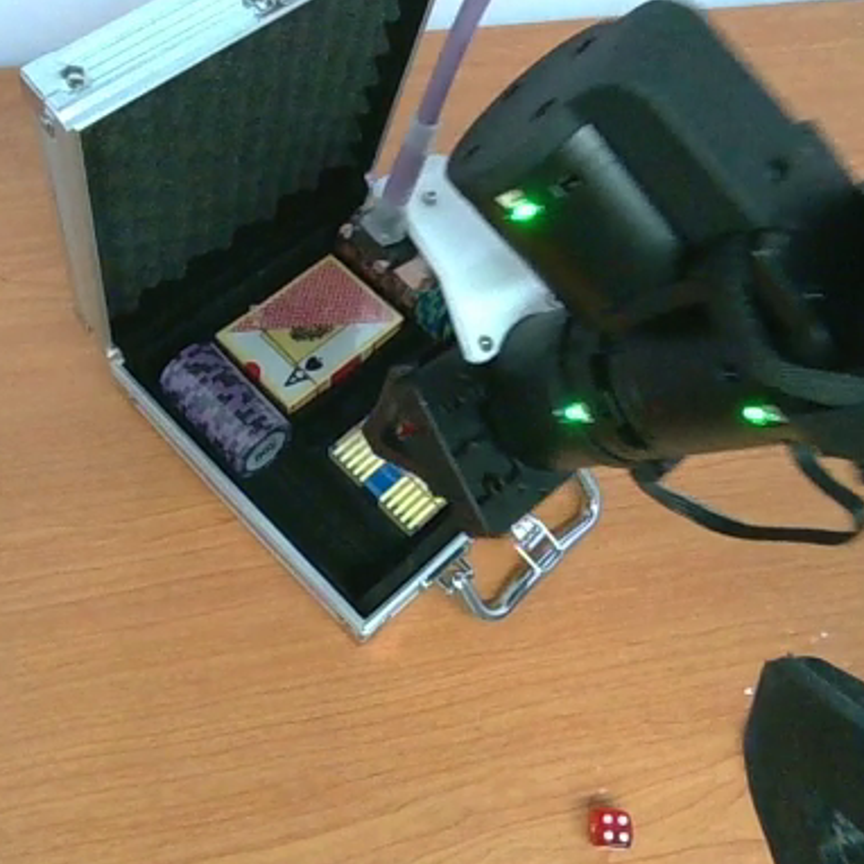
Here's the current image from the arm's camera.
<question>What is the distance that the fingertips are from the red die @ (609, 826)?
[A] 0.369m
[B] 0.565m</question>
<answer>A</answer>
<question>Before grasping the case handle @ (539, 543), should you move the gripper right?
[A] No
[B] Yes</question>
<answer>B</answer>
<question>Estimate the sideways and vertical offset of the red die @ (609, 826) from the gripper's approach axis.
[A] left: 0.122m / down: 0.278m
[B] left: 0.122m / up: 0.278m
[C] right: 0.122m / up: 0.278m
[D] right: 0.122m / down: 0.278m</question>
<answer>D</answer>
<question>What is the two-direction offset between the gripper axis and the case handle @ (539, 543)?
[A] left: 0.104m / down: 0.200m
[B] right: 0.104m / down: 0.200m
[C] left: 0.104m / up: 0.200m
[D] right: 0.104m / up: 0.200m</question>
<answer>B</answer>
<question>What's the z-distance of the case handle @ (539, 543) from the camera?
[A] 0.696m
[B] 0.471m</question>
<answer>B</answer>
